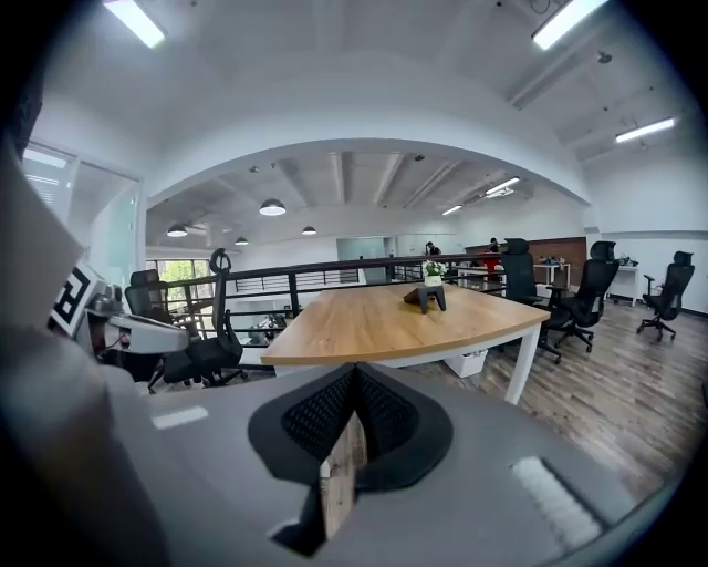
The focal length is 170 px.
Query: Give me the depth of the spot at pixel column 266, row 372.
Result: 1.29 m.
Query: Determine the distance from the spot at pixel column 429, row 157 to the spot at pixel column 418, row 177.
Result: 1.03 m.
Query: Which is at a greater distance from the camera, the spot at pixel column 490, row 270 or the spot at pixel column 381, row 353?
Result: The spot at pixel column 490, row 270.
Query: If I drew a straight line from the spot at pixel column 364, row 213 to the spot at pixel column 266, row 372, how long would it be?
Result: 6.09 m.
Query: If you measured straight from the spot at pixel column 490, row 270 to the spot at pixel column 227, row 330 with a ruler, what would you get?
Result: 3.06 m.
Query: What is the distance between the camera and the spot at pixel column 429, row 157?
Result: 3.32 m.
